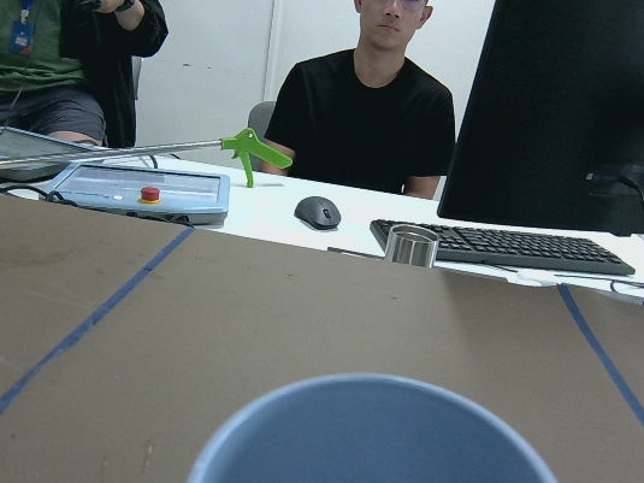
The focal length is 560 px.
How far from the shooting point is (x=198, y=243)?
56.9 centimetres

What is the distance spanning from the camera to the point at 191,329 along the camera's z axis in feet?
1.360

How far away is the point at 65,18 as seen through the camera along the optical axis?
1.563 meters

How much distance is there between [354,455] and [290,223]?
0.830m

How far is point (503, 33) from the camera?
584 mm

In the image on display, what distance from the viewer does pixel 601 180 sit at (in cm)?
68.2

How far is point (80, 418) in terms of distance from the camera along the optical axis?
1.009 ft

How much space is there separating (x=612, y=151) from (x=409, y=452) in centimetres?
61.9

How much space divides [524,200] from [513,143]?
2.93 inches

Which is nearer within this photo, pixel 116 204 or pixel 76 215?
pixel 76 215

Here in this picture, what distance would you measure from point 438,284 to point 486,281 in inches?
2.39

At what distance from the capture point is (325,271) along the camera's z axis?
0.550 m

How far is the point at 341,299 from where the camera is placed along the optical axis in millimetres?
497

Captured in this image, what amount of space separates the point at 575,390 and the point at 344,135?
1095 millimetres

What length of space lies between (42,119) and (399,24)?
97.4 cm

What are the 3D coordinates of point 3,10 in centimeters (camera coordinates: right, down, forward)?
(-88.0, -63.8, 151.3)

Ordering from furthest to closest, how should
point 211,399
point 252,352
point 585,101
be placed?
point 585,101 > point 252,352 > point 211,399

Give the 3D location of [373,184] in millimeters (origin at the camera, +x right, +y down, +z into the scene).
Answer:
(136, -149, 1471)

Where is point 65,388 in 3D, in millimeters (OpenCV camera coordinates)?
(-154, 88, 330)

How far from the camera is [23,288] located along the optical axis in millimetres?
433

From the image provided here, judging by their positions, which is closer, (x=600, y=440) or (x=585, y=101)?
(x=600, y=440)

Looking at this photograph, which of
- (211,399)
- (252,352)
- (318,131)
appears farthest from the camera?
(318,131)

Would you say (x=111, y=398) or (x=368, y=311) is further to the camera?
(x=368, y=311)
